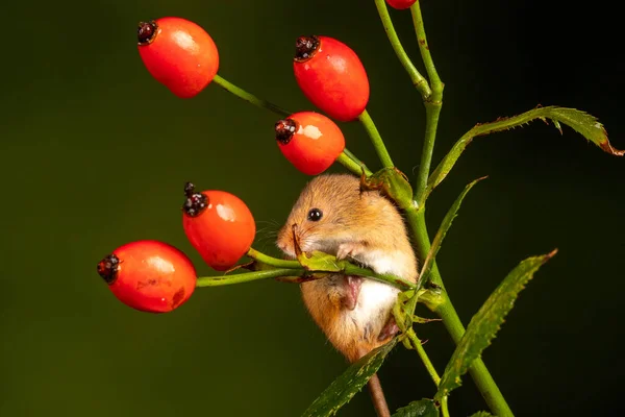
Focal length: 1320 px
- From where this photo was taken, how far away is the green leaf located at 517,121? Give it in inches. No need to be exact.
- 10 inches.
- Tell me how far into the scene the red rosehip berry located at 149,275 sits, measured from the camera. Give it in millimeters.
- 236 millimeters.
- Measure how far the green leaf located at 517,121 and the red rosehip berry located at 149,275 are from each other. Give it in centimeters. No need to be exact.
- 8 centimeters.
